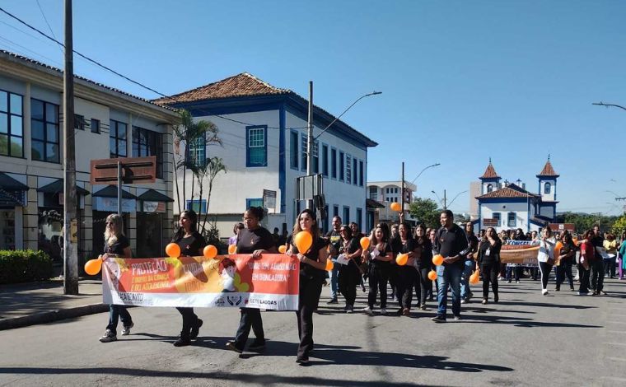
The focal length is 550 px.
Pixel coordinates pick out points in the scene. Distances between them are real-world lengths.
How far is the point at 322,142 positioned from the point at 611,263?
20.7 metres

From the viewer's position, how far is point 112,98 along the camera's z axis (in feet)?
72.1

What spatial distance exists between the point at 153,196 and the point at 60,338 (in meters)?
16.7

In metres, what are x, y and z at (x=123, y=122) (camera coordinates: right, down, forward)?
(-8.03, -3.01, 23.23)

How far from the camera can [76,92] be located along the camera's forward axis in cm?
2014

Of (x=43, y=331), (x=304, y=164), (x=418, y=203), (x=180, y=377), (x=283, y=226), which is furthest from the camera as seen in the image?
(x=418, y=203)

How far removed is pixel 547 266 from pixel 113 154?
16.9 m

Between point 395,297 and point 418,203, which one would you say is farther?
point 418,203

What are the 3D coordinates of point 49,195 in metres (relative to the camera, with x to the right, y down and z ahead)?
(-9.08, 0.07, 18.89)

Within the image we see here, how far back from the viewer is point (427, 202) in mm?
73500

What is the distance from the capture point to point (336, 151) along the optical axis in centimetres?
4116

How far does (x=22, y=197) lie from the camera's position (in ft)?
58.4

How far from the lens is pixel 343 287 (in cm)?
1113

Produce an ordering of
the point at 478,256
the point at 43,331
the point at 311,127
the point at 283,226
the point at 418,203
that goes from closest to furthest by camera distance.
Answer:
the point at 43,331 → the point at 478,256 → the point at 311,127 → the point at 283,226 → the point at 418,203

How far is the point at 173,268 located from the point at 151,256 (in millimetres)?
17960

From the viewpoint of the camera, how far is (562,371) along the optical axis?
6.07m

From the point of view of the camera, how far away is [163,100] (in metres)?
34.2

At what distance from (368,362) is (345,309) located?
4492mm

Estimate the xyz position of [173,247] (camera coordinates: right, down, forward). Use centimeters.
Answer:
(-188, 72, 738)

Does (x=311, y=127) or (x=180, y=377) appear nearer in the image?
(x=180, y=377)

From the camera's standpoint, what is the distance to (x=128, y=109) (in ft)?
76.0

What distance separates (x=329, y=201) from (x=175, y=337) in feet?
102

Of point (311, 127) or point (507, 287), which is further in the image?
point (311, 127)
